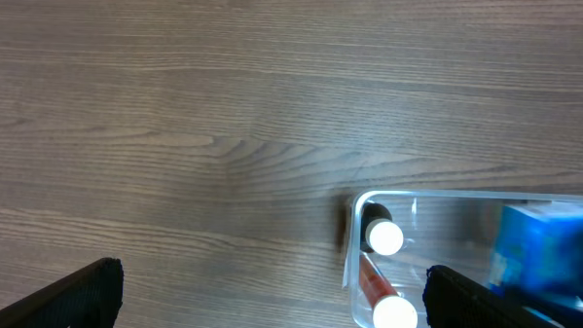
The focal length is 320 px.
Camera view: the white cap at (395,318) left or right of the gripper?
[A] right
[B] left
A
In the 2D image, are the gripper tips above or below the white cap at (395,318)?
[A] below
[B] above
B
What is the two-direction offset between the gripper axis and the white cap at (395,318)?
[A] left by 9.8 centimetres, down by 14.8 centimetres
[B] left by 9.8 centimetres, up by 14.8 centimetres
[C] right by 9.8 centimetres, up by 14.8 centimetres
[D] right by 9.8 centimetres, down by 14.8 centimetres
D
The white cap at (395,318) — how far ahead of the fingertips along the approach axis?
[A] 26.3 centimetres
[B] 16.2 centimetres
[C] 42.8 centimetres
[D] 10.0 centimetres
D
